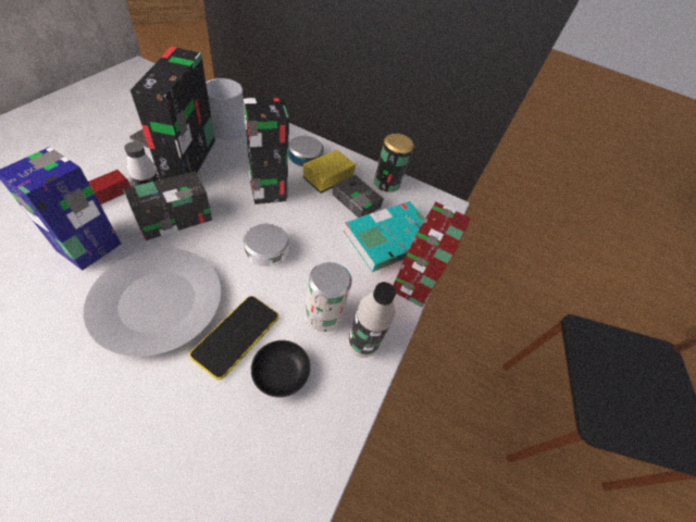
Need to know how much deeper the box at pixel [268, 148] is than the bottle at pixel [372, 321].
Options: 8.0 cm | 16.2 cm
16.2 cm
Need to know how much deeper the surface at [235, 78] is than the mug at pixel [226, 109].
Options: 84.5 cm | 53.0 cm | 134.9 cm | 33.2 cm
53.0 cm
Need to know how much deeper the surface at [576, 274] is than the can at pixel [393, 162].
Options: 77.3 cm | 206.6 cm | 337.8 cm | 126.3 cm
126.3 cm
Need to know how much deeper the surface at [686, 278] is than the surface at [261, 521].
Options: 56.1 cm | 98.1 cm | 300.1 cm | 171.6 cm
171.6 cm
